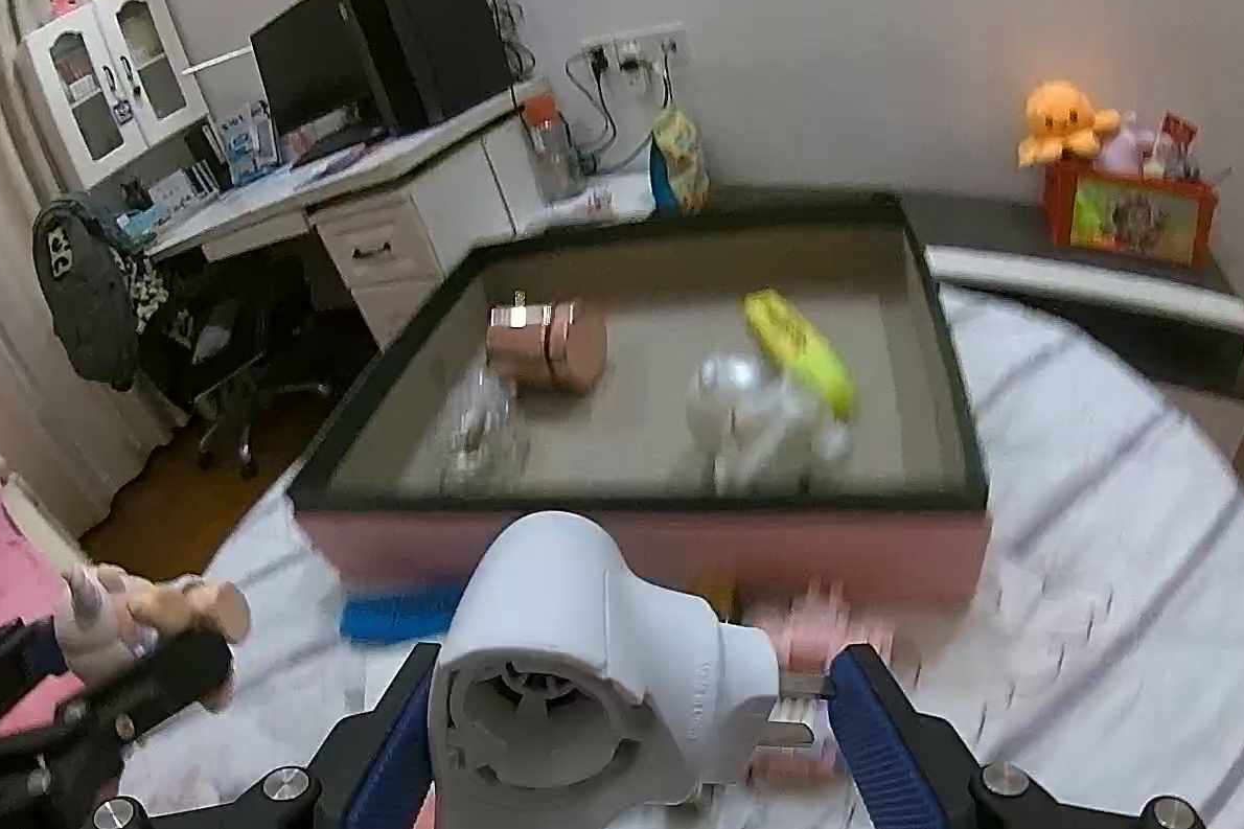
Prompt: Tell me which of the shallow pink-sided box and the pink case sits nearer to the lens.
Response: The shallow pink-sided box.

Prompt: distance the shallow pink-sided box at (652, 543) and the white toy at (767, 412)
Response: About 0.060 metres.

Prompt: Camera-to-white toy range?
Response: About 0.221 metres.

